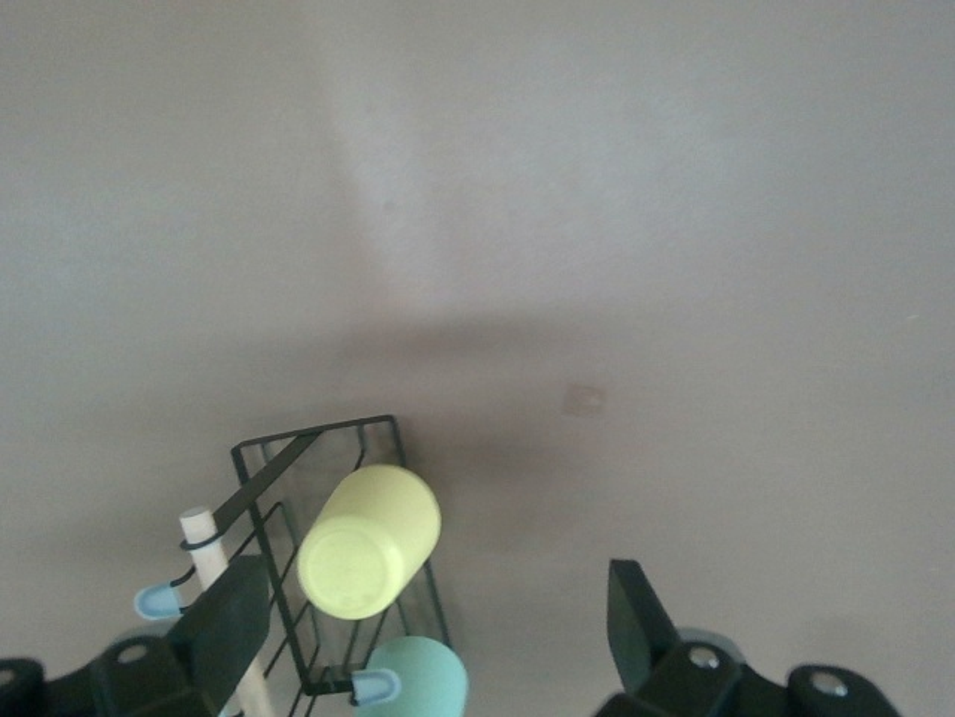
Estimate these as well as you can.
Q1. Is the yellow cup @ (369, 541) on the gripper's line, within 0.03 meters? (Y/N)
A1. N

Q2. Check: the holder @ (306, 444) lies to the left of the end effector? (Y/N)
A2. Y

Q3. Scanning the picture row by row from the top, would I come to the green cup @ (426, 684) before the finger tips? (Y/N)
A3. N

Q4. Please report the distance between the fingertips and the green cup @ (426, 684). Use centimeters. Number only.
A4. 24.7

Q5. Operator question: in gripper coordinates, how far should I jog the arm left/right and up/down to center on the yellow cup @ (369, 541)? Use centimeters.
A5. 4.7 left, 5.1 down

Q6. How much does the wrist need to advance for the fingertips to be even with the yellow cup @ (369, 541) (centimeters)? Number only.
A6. 13.4

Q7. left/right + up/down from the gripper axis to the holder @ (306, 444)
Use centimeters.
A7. 11.1 left, 2.8 down

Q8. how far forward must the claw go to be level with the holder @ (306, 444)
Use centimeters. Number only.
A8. 24.6

